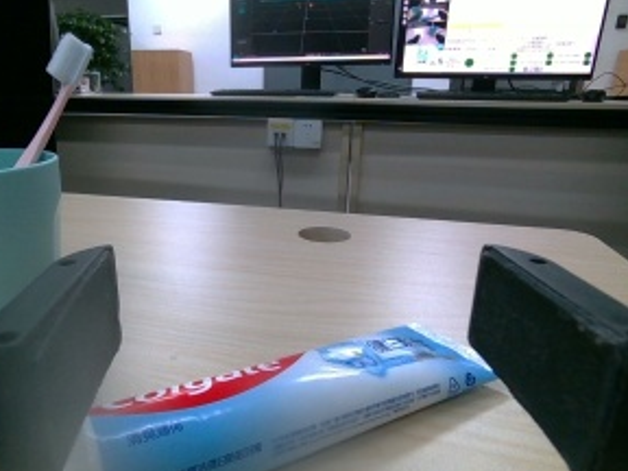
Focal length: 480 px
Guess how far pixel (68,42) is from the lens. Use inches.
Approximately 9.8 in.
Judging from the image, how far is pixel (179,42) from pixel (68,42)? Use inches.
Approximately 120.3 in.
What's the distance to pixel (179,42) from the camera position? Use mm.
Approximately 2988 mm.
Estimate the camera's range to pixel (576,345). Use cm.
Approximately 7.1 cm.
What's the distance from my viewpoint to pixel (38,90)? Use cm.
Approximately 139.0 cm.
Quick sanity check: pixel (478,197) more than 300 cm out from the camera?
No.
